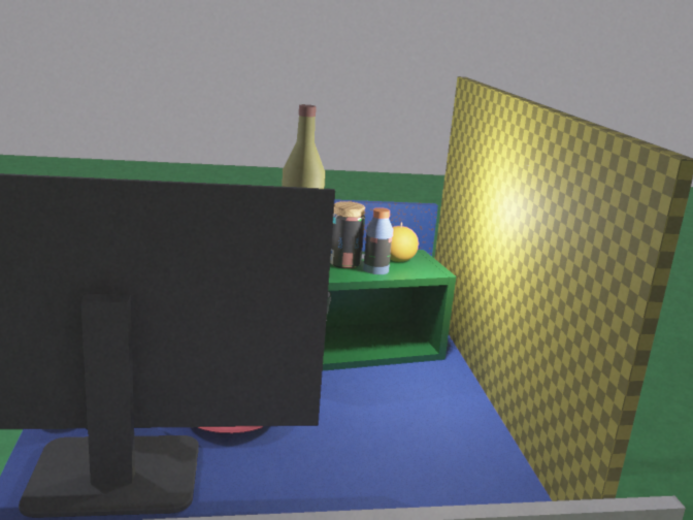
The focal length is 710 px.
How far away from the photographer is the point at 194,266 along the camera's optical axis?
918mm

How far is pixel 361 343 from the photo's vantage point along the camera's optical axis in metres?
1.433

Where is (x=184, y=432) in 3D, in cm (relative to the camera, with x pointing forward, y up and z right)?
(112.4, -27.1, -25.4)

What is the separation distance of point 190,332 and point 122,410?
0.441 ft

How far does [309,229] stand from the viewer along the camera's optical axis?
36.24 inches

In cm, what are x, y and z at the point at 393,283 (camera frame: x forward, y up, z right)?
(132.4, -4.3, 8.8)

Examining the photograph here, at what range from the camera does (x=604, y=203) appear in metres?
0.897

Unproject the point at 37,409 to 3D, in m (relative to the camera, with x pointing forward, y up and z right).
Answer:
(0.959, -0.198, -0.410)

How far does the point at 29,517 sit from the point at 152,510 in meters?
0.152

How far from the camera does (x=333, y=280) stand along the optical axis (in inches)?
51.08

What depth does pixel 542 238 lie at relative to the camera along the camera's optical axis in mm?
1076

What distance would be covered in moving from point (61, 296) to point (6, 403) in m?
0.173

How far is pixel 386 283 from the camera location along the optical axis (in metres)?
1.319

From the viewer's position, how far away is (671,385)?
267.7 centimetres

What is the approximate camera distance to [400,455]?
1106mm

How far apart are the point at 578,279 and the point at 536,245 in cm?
14.5

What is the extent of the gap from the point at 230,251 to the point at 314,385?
0.229m

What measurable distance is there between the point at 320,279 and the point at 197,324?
0.173 metres
